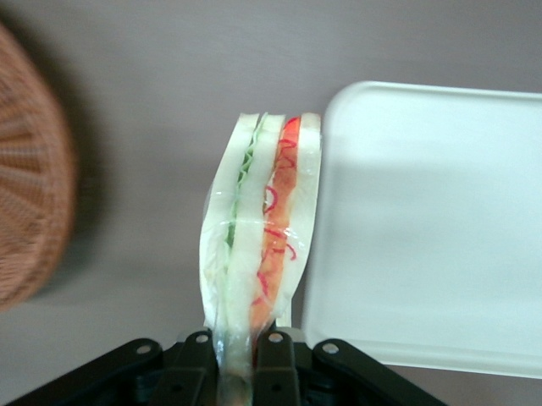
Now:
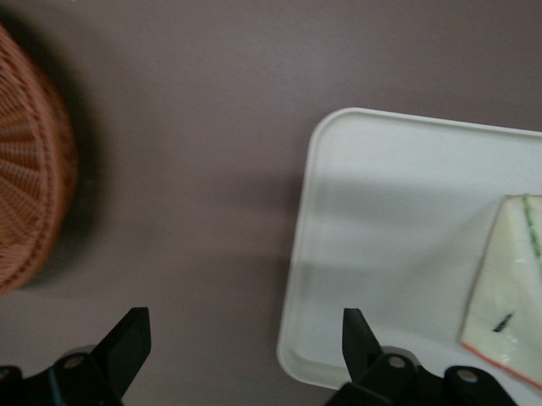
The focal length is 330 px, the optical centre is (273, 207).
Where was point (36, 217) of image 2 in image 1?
[35, 222]
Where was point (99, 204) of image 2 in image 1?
[103, 202]
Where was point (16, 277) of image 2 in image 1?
[25, 287]
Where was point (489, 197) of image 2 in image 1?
[501, 161]
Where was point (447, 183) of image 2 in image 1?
[461, 151]
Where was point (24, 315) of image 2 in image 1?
[29, 327]
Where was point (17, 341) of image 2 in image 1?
[22, 355]
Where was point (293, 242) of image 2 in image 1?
hidden
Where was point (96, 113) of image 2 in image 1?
[93, 105]
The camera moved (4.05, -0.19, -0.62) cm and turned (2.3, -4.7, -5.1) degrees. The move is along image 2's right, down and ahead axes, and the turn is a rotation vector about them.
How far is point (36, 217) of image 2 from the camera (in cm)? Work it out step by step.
Same point in image 1: (35, 222)
Lens distortion: small
With the camera's turn undone = (35, 222) rotated by (-2.3, 4.7, 5.1) degrees = (73, 215)
Parallax in x = 73 − 36 = 37 px
Pixels from centre = 73 − 273 = -200 px
Depth = (focal length × move right − pixels from centre × move ahead) / parallax = (330 × 4.05 − (-200) × (-0.62)) / 37 = (1336.5 − 124) / 37 = 1212.5 / 37 = 32.8 cm
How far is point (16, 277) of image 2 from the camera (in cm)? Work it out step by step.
Same point in image 1: (25, 287)
Lens distortion: small
With the camera's turn undone = (25, 287) rotated by (-2.3, 4.7, 5.1) degrees = (57, 276)
Parallax in x = 57 − 16 = 41 px
Pixels from centre = 57 − 273 = -216 px
Depth = (focal length × move right − pixels from centre × move ahead) / parallax = (330 × 4.05 − (-216) × (-0.62)) / 41 = (1336.5 − 133.92) / 41 = 1202.58 / 41 = 29.3 cm
